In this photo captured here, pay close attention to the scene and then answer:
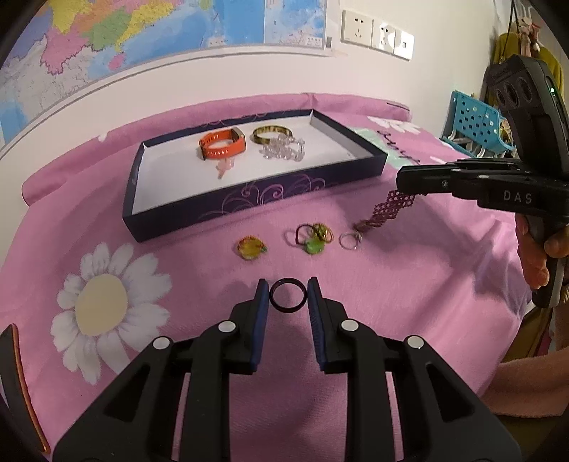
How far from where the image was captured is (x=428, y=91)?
519 millimetres

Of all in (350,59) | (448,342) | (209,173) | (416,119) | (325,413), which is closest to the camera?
(325,413)

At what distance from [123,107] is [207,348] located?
436 mm

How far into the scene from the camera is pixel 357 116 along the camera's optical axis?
0.420 metres

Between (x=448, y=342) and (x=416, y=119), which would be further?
(x=416, y=119)

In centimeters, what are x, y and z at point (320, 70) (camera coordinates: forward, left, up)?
(38.5, -7.4, 35.0)

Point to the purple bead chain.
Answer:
[385, 210]

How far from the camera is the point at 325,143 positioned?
0.316 metres

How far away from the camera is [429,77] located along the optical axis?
1.563 feet

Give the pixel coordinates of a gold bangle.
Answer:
(271,134)

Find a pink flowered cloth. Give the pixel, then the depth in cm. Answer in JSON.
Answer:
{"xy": [391, 302], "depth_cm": 14.4}

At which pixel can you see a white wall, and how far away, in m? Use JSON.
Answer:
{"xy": [248, 74], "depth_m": 0.342}

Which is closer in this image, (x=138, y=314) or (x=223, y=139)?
(x=138, y=314)

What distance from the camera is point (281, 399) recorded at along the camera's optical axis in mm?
98

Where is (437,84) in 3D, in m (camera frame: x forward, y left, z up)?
(0.505, -0.536, 0.514)

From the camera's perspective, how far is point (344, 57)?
0.375m

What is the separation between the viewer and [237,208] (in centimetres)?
19.9

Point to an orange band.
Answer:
(223,147)

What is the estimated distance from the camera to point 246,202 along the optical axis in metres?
0.199

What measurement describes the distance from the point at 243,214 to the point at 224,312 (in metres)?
0.096

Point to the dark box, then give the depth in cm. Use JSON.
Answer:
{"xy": [248, 204], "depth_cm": 20.1}

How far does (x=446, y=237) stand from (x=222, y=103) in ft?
1.363

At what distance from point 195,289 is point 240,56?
403mm
